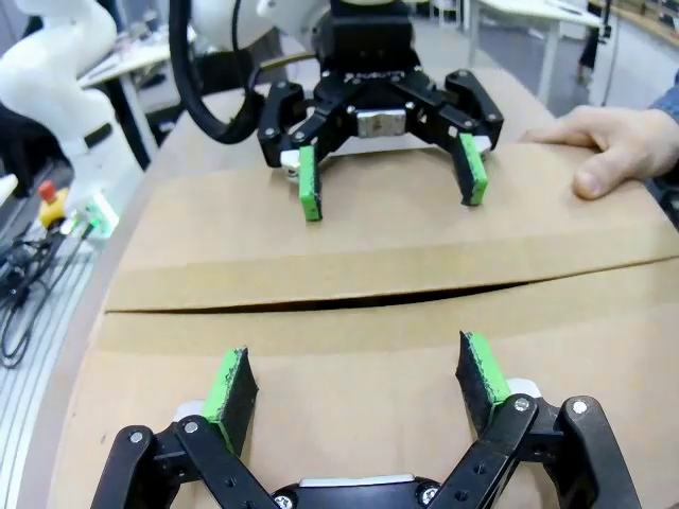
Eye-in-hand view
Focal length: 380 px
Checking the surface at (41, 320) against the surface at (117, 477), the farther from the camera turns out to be the surface at (41, 320).
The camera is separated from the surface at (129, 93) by one thousand five hundred five millimetres.
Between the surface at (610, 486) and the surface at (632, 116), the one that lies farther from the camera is the surface at (632, 116).
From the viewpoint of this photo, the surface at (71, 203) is five hundred eighty-eight millimetres away.
